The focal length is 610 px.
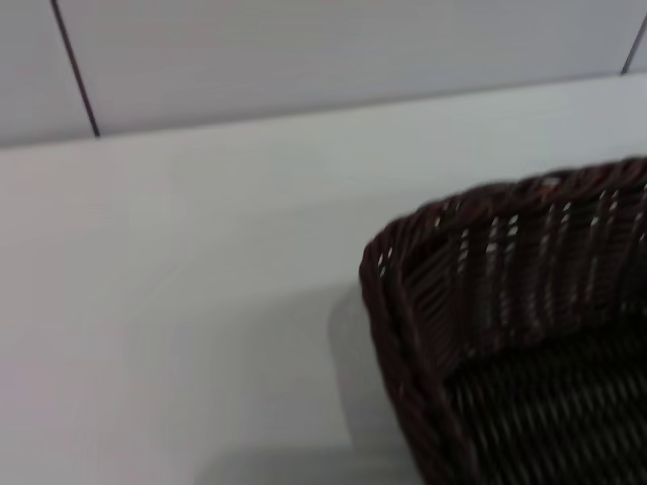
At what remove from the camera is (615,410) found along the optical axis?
34.6cm

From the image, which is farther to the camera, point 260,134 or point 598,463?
point 260,134

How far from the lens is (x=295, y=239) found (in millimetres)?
430

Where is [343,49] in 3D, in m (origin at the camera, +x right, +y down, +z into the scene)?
(0.021, -0.158, 0.497)

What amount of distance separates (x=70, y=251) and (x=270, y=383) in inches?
6.76

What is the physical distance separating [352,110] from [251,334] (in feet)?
0.795

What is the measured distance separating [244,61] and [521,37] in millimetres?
233

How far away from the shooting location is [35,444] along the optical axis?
1.082 feet

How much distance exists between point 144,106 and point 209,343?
0.738 feet

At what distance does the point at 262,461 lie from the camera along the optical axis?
32.4cm

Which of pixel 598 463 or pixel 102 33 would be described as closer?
pixel 598 463

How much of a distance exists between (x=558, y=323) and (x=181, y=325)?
0.765 feet

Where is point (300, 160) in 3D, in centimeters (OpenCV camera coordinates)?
(-1.3, -6.7, 48.7)

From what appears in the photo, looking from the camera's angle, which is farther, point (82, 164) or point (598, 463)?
point (82, 164)

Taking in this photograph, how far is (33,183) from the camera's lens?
45.9cm

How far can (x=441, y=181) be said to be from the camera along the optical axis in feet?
1.544

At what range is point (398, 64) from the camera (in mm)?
517

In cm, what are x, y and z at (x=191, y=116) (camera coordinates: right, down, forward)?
(-10.4, -10.7, 51.4)

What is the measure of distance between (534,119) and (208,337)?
1.090 ft

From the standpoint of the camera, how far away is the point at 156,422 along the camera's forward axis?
1.111 feet

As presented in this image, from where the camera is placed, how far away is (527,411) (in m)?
0.345
